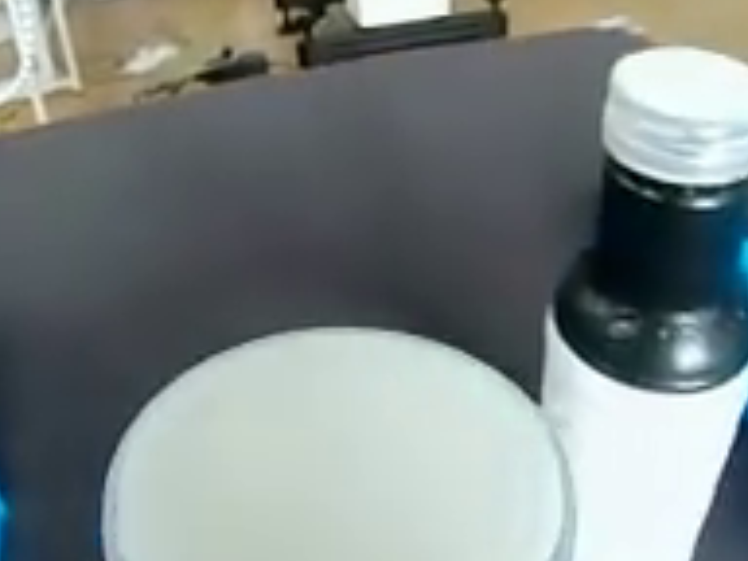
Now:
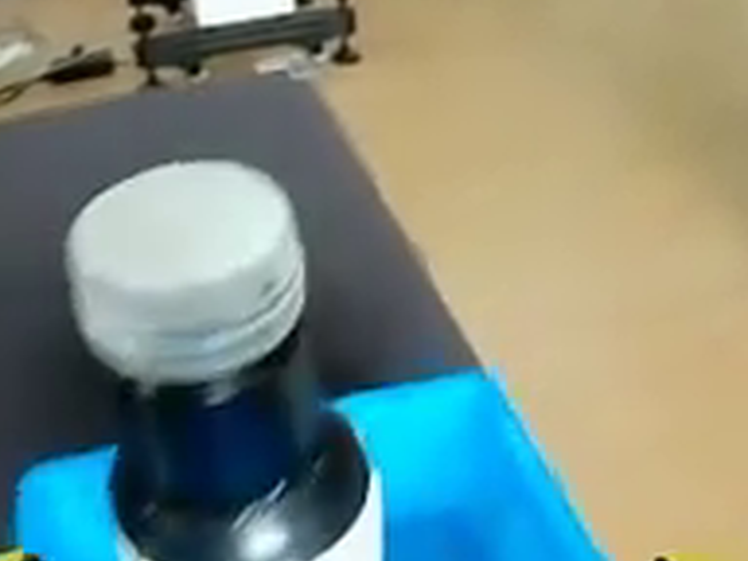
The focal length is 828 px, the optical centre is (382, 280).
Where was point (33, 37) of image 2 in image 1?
[178, 40]
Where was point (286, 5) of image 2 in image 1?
[441, 8]
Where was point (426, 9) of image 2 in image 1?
[556, 16]
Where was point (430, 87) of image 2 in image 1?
hidden
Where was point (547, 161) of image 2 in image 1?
hidden
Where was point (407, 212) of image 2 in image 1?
hidden
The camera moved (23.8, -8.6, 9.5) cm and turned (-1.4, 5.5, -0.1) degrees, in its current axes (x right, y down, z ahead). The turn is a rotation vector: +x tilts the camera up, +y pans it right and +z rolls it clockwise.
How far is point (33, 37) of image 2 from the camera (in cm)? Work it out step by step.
In image 1: (178, 40)
Lens distortion: too large to triangulate
Estimated depth ~ 282.0 cm
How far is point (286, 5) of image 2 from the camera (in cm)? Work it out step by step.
In image 1: (441, 8)
Lens distortion: too large to triangulate
Estimated depth ~ 238.6 cm
